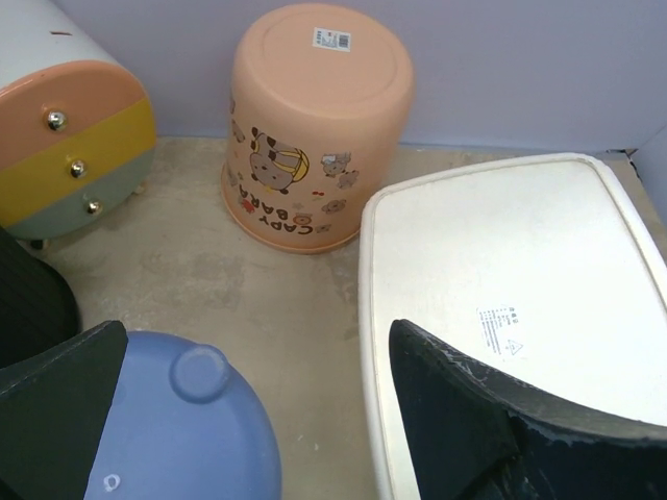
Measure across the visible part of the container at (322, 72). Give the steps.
True size ≈ 19.3 cm
Edges: (229, 116), (396, 141)
Size in pixels = √((396 − 229)² + (141 − 116)²) = 169 px
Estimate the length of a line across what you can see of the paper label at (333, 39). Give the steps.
True size ≈ 4.4 cm
Edges: (313, 36), (351, 42)
Size in pixels = √((351 − 313)² + (42 − 36)²) = 38 px
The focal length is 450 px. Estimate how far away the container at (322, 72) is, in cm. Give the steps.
Distance from the camera = focal length × true size / size in pixels = 450 × 19.3 / 169 = 51.4 cm
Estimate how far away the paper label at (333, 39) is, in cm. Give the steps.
Distance from the camera = focal length × true size / size in pixels = 450 × 4.4 / 38 = 52.1 cm
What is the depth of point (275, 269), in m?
0.634
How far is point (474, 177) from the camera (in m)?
0.421
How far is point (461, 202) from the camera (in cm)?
41.0
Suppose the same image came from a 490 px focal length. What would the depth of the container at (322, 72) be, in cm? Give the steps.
Distance from the camera = focal length × true size / size in pixels = 490 × 19.3 / 169 = 56.0 cm
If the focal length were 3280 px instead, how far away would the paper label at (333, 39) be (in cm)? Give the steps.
Distance from the camera = focal length × true size / size in pixels = 3280 × 4.4 / 38 = 379.8 cm
